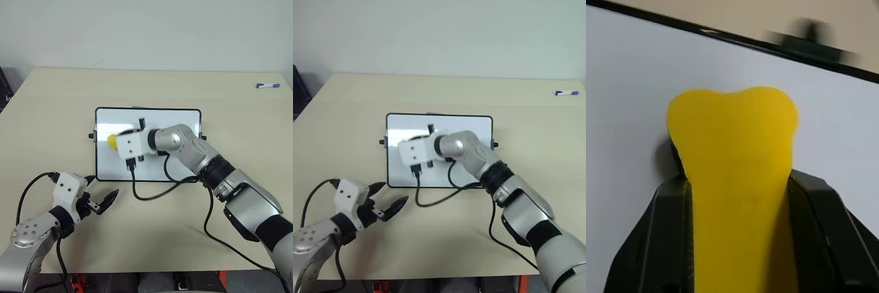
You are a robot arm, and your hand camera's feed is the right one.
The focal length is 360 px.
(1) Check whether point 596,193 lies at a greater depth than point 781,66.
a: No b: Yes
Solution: a
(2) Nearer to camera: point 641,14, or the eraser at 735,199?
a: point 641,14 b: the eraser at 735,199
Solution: b
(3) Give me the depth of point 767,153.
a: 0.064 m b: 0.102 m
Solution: b
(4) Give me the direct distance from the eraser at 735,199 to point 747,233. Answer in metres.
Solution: 0.009 m
